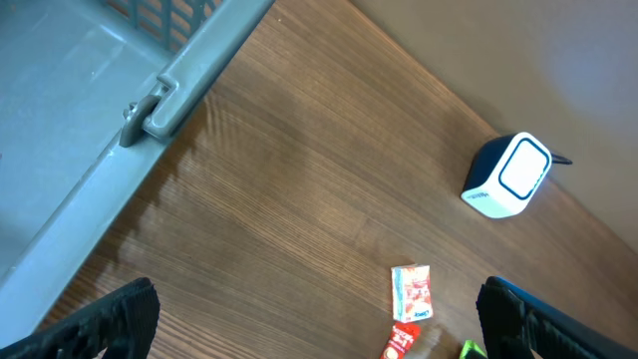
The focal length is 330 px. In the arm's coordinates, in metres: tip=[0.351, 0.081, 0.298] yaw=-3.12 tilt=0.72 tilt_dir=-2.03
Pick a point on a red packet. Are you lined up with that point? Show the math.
Red packet: at (406, 330)
Spot straight below the gripper: (218, 250)
Gap right in the picture: about 0.256 m
Gap up in the picture: about -0.111 m
Picture right, in the arm's axes = (cos(yaw), sin(yaw)) = (cos(-3.12), sin(-3.12)) = (-1.000, -0.022)
Picture up, in the arm's axes = (-sin(yaw), cos(yaw)) = (0.022, -1.000)
Move = gap right * picture right + gap up * picture up = 0.256 * (-1.000, -0.022) + (-0.111) * (0.022, -1.000) = (-0.258, 0.105) m
New position = tip + move = (0.351, 0.081) + (-0.258, 0.105) = (0.093, 0.186) m
Length of the move = sqrt((-0.258)^2 + 0.105^2) = 0.279 m
Lined up (within 0.02 m)? 0.279 >= 0.02, so no
